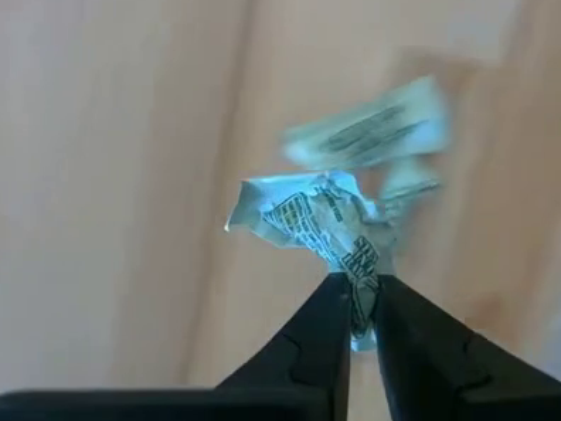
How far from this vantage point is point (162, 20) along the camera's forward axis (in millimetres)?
169

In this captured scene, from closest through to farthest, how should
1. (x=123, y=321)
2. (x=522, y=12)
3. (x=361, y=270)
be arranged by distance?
1. (x=361, y=270)
2. (x=522, y=12)
3. (x=123, y=321)

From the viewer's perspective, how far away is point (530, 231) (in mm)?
183

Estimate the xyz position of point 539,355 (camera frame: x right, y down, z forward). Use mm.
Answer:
(115, 64, 193)

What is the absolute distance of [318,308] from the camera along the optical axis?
85mm

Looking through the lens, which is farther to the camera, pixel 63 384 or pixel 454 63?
pixel 63 384

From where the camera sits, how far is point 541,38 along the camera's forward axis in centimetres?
16.9

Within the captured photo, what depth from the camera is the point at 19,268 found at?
187mm

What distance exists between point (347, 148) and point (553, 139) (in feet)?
0.279

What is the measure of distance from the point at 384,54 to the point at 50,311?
16.5cm

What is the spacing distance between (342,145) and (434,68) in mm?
47

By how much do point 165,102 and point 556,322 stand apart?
0.613 ft

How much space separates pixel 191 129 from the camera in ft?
0.579

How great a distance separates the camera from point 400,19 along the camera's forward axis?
16.8 centimetres

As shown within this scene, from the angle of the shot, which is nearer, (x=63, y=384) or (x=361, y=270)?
(x=361, y=270)

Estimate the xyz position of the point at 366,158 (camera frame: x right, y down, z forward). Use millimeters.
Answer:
(33, -20, 172)

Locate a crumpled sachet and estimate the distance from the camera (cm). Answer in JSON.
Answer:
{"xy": [316, 220], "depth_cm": 11.3}

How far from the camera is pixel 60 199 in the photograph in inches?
7.16
